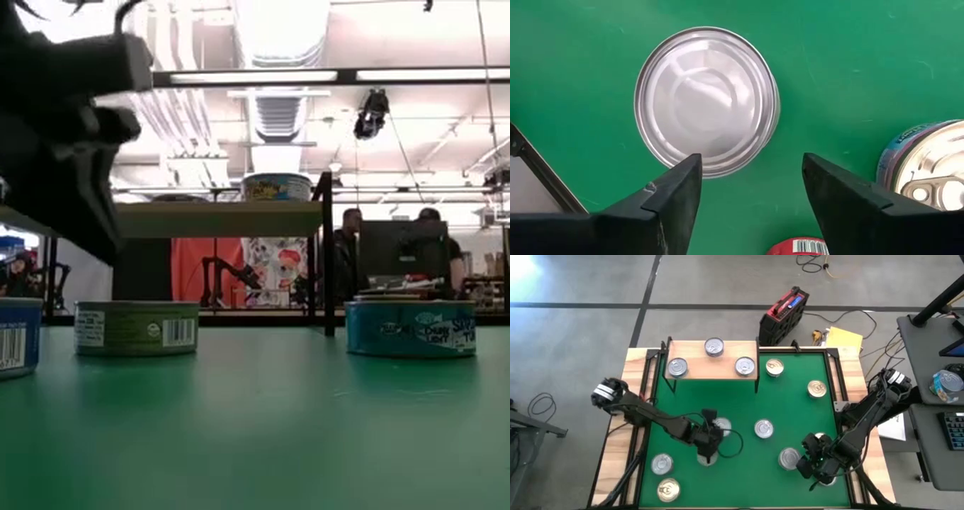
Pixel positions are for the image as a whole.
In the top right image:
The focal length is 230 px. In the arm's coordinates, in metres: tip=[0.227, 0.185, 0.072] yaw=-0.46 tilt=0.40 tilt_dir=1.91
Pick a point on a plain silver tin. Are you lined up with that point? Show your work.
Plain silver tin: at (706, 100)
Where the gripper would land: (777, 141)
Error right in the picture ≈ -0.032 m
Error up in the picture ≈ 0.030 m
Picture right, in the arm's axes = (cos(yaw), sin(yaw)) = (cos(-0.46), sin(-0.46)) = (0.896, -0.444)
Picture up, in the arm's axes = (-sin(yaw), cos(yaw)) = (0.444, 0.896)
Move = error right × picture right + error up × picture up = -0.032 × (0.896, -0.444) + 0.030 × (0.444, 0.896) = (-0.015, 0.041) m
New position = tip + move = (0.227, 0.185) + (-0.015, 0.041) = (0.212, 0.226) m
Length of the move = √((-0.015)² + 0.041²) = 0.044 m
Lined up (within 0.02 m)? 0.044 ≥ 0.02, so no
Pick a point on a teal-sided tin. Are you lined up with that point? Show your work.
Teal-sided tin: at (926, 164)
Where the gripper would land: (777, 141)
Error right in the picture ≈ 0.083 m
Error up in the picture ≈ -0.003 m
Picture right, in the arm's axes = (cos(yaw), sin(yaw)) = (cos(-0.46), sin(-0.46)) = (0.896, -0.444)
Picture up, in the arm's axes = (-sin(yaw), cos(yaw)) = (0.444, 0.896)
Move = error right × picture right + error up × picture up = 0.083 × (0.896, -0.444) + (-0.003) × (0.444, 0.896) = (0.073, -0.040) m
New position = tip + move = (0.227, 0.185) + (0.073, -0.040) = (0.300, 0.145) m
Length of the move = √(0.073² + (-0.040)²) = 0.083 m
Lined up (within 0.02 m)? 0.083 ≥ 0.02, so no
